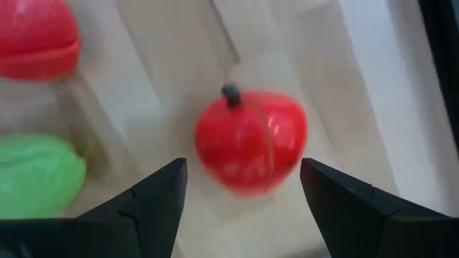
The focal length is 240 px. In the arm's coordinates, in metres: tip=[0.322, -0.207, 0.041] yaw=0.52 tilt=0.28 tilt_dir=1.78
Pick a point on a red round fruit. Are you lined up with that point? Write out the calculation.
Red round fruit: pixel (251, 132)
Spot straight below the gripper: (251, 168)
Gap right in the picture ≈ -0.001 m
Gap up in the picture ≈ 0.017 m
Picture right, in the arm's axes = (cos(yaw), sin(yaw)) = (cos(0.52), sin(0.52)) = (0.868, 0.497)
Picture up, in the arm's axes = (-sin(yaw), cos(yaw)) = (-0.497, 0.868)
Move = gap right × picture right + gap up × picture up = -0.001 × (0.868, 0.497) + 0.017 × (-0.497, 0.868) = (-0.009, 0.014) m
Target = tip + move = (0.322, -0.207) + (-0.009, 0.014) = (0.313, -0.193) m
Length of the move = √((-0.009)² + 0.014²) = 0.017 m
Lined up (within 0.02 m)? 0.017 < 0.02, so yes
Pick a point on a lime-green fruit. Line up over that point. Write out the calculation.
Lime-green fruit: pixel (41, 165)
Spot straight below the gripper: (251, 168)
Gap right in the picture ≈ -0.099 m
Gap up in the picture ≈ 0.000 m
Picture right, in the arm's axes = (cos(yaw), sin(yaw)) = (cos(0.52), sin(0.52)) = (0.868, 0.497)
Picture up, in the arm's axes = (-sin(yaw), cos(yaw)) = (-0.497, 0.868)
Move = gap right × picture right + gap up × picture up = -0.099 × (0.868, 0.497) + 0.000 × (-0.497, 0.868) = (-0.086, -0.049) m
Target = tip + move = (0.322, -0.207) + (-0.086, -0.049) = (0.236, -0.256) m
Length of the move = √((-0.086)² + (-0.049)²) = 0.099 m
Lined up before moving (within 0.02 m)? 0.099 ≥ 0.02, so no
